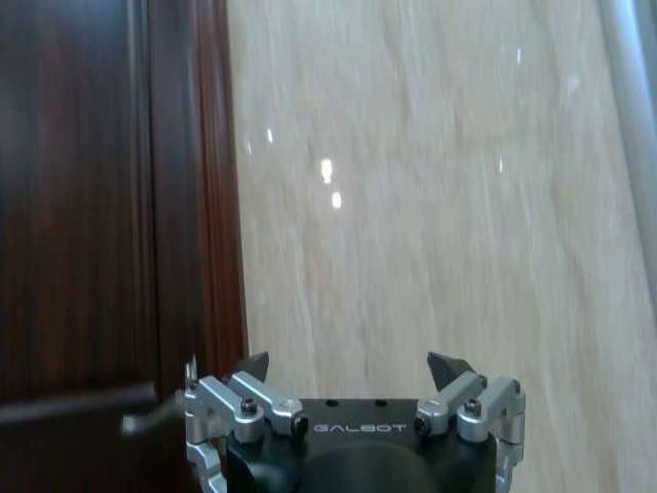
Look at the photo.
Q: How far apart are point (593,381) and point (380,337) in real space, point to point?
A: around 0.248 m
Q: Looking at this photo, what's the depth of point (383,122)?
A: around 0.434 m
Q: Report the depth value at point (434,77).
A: around 0.435 m
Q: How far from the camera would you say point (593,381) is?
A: around 0.382 m
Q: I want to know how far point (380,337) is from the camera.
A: around 0.408 m
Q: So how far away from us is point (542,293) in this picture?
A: around 0.397 m
